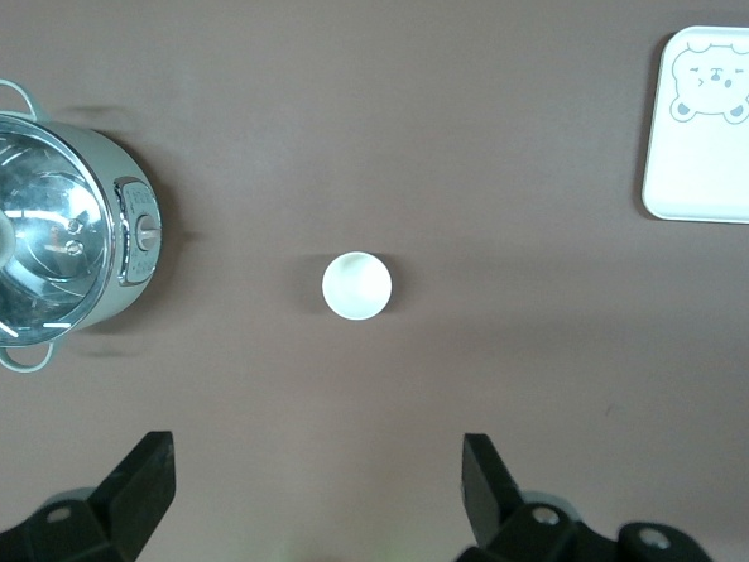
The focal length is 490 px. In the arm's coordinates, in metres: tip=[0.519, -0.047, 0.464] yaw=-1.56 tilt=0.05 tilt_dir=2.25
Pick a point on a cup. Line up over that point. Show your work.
Cup: pixel (358, 284)
Going straight down, the gripper lands at: (354, 289)
Error right in the image ≈ 0.004 m
Error up in the image ≈ 0.006 m
Image right, in the arm's axes = (cos(yaw), sin(yaw)) = (cos(-1.56), sin(-1.56)) = (0.011, -1.000)
Image up, in the arm's axes = (-sin(yaw), cos(yaw)) = (1.000, 0.011)
Move = error right × image right + error up × image up = 0.004 × (0.011, -1.000) + 0.006 × (1.000, 0.011) = (0.006, -0.004) m
Goal = tip + move = (0.519, -0.047) + (0.006, -0.004) = (0.525, -0.051) m
Length of the move = √(0.006² + (-0.004)²) = 0.007 m
Lined up before moving (within 0.02 m)? 0.007 < 0.02, so yes
